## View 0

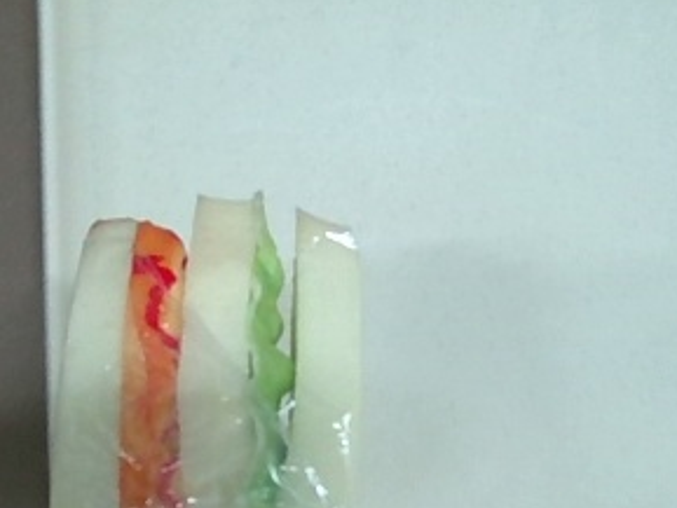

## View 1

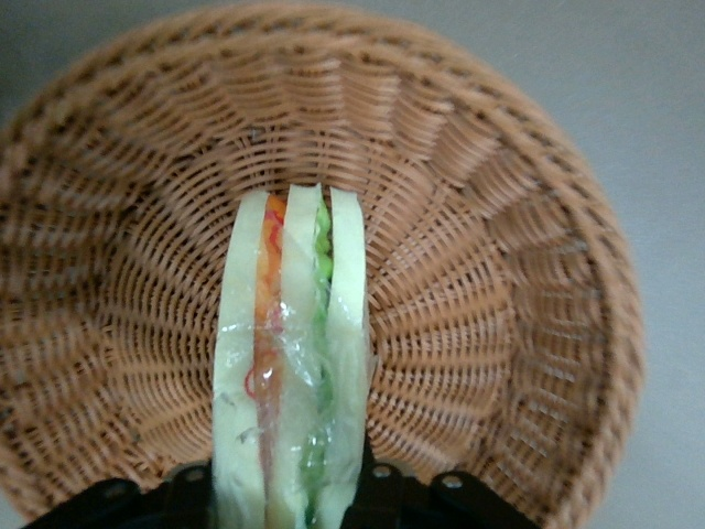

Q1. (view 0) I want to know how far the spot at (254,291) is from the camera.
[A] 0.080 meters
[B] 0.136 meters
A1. B

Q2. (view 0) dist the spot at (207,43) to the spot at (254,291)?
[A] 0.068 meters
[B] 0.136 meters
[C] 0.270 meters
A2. B

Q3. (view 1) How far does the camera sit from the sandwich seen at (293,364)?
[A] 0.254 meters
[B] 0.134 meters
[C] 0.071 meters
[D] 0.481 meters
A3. B

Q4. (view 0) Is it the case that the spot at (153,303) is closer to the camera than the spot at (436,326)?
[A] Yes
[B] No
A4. A

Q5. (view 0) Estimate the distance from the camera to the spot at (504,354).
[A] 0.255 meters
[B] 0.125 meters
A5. A

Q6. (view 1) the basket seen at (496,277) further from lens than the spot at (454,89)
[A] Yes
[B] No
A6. A

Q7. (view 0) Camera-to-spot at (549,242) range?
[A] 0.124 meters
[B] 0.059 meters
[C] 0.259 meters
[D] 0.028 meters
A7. C

